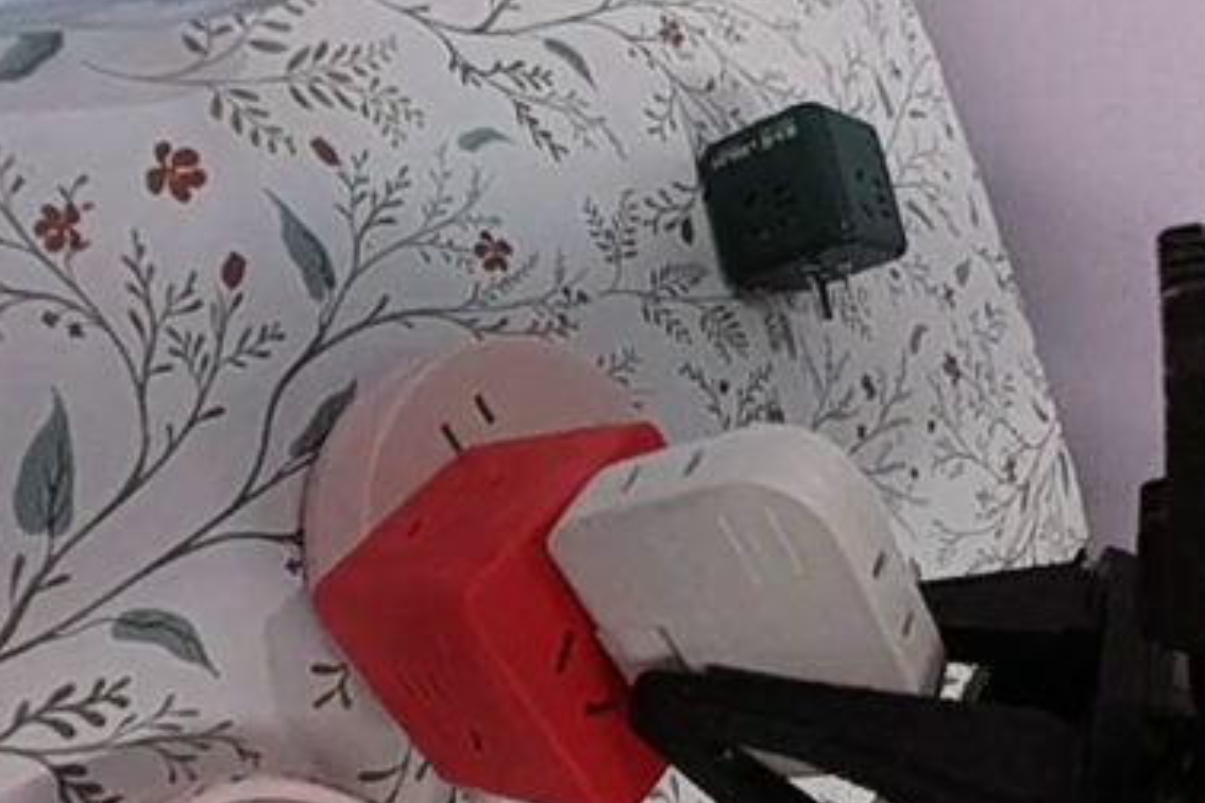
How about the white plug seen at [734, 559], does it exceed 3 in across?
No.
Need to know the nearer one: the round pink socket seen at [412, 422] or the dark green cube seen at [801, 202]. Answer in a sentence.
Of the round pink socket seen at [412, 422] and the dark green cube seen at [801, 202], the camera is closer to the round pink socket.
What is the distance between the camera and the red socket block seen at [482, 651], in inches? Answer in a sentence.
The distance from the camera to the red socket block seen at [482, 651] is 7.5 in.
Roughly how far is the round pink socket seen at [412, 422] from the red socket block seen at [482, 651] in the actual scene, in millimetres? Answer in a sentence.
A string stretched from the round pink socket seen at [412, 422] to the red socket block seen at [482, 651] would measure 75 mm.
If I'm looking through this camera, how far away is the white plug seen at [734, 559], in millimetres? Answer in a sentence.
From the viewpoint of this photo, the white plug seen at [734, 559] is 168 mm away.
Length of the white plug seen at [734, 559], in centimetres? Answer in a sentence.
Measured end to end, the white plug seen at [734, 559] is approximately 6.1 cm.
